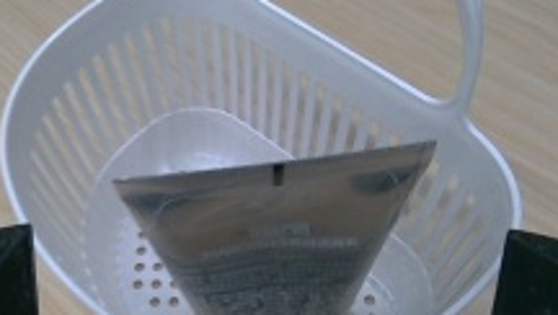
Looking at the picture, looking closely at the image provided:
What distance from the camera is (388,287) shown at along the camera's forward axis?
238mm

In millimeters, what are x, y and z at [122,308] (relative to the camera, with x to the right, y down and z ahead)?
(-67, 65, 231)

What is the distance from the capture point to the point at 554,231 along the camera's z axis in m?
0.267

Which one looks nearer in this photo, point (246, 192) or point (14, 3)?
point (246, 192)

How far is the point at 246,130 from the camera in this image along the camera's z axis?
26.1cm

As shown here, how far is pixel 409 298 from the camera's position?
226 millimetres

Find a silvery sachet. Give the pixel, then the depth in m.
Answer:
(269,256), 0.135 m

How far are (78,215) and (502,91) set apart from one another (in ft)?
0.747

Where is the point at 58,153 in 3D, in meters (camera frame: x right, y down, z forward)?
(-0.082, -0.002, 0.201)

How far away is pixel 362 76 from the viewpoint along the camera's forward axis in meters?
0.189

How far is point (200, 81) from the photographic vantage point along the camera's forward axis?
248 millimetres

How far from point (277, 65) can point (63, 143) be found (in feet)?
0.281

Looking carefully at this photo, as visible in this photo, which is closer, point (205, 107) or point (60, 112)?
point (60, 112)

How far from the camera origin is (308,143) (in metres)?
0.234

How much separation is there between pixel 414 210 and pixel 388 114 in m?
0.042

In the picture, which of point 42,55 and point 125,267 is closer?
point 42,55

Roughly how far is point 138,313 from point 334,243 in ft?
0.424

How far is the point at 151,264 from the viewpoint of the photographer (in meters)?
0.246

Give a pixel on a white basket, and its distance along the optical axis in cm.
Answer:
[269, 223], 12.8 cm
